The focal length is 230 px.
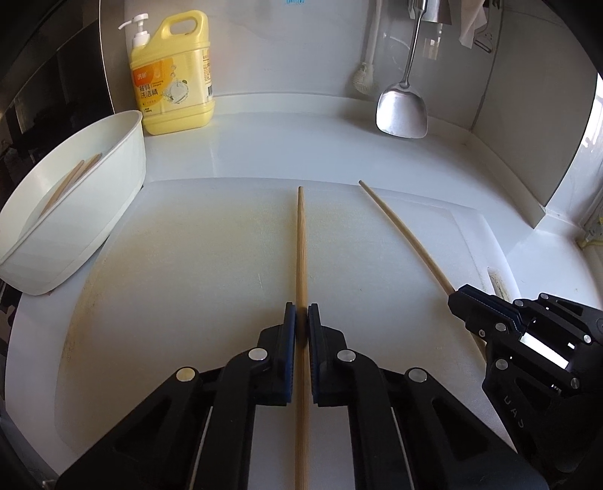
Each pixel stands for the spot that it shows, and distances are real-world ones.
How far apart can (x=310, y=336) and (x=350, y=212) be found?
4.93 inches

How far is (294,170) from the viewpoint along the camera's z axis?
0.239 metres

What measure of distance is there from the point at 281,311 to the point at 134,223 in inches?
6.29

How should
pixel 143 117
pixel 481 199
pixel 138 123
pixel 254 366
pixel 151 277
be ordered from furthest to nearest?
pixel 143 117 > pixel 481 199 > pixel 138 123 > pixel 151 277 > pixel 254 366

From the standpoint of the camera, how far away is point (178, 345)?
4.49 inches

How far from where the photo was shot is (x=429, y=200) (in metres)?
0.214

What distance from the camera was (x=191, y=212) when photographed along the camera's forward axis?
180 millimetres

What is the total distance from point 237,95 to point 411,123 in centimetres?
31.2

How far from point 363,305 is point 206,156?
0.250 metres

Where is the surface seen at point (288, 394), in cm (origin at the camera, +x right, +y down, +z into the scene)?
(-0.4, 4.5, 6.3)

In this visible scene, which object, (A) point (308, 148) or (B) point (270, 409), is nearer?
(B) point (270, 409)

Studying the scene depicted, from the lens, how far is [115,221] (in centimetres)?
16.7

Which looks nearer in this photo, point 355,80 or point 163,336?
point 163,336

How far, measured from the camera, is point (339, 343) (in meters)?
0.085

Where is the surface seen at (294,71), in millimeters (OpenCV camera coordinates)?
(-14, -324, 320)

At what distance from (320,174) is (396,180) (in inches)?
3.60

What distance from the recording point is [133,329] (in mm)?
115

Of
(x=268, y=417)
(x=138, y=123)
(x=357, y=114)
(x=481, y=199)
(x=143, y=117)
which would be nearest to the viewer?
(x=268, y=417)

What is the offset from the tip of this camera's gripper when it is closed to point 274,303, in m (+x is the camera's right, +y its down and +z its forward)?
(-0.016, -0.004, 0.005)

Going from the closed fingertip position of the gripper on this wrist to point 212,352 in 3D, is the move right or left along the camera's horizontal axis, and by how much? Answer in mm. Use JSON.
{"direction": "left", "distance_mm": 50}

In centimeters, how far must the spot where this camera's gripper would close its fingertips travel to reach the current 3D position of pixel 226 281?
5.2

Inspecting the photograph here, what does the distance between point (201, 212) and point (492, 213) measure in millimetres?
356

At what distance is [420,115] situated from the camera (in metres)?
0.299

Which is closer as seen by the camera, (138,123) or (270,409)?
(270,409)

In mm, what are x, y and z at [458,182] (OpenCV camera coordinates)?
(231, -103, 271)

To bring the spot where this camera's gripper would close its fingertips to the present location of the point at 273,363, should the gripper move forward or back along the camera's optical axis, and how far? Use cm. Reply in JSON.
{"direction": "back", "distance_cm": 5.7}

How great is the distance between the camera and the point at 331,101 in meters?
0.358
